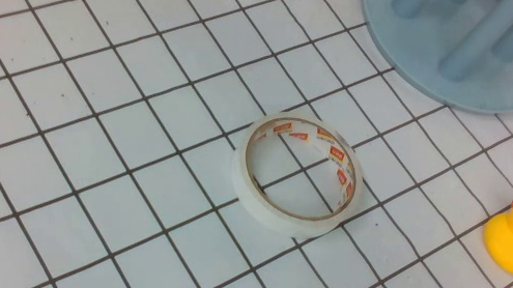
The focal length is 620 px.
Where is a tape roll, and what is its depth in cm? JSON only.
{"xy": [310, 131], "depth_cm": 44.0}
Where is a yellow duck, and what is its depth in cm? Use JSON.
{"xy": [505, 234], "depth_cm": 43.8}
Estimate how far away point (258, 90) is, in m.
0.455
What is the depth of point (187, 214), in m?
0.396
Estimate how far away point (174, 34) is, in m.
0.455
